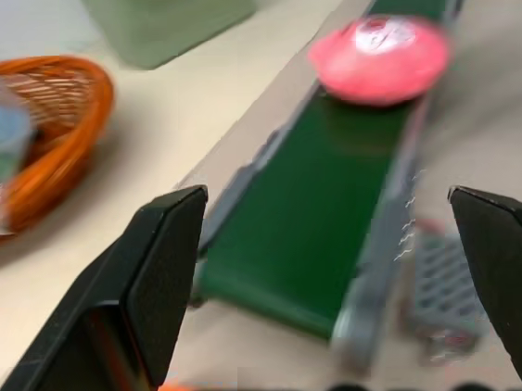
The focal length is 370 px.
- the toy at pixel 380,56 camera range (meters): 0.257
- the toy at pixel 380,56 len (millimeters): 101
